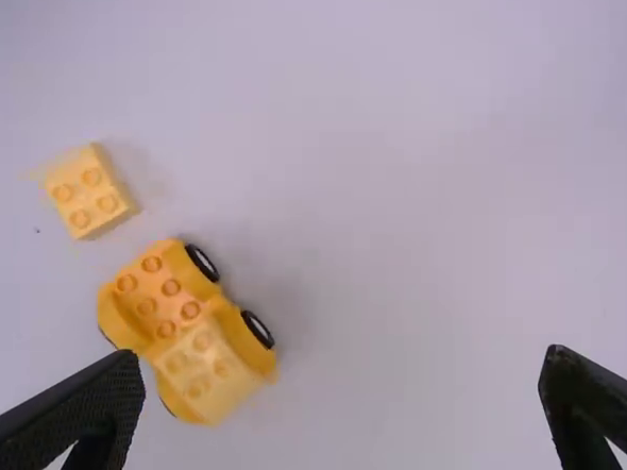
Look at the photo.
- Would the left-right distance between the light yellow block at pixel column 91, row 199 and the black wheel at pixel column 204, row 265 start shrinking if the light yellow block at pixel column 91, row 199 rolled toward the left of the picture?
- no
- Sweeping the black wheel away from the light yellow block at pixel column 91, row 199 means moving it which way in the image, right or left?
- right
